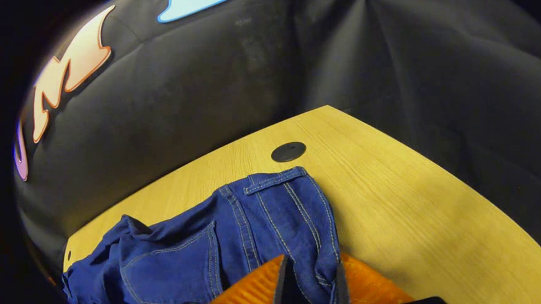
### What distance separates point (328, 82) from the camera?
0.483m.

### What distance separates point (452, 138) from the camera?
0.399m.

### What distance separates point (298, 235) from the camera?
0.142m.

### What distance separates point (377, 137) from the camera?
0.269m.

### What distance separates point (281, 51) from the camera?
0.412m.

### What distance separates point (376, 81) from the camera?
0.489m.

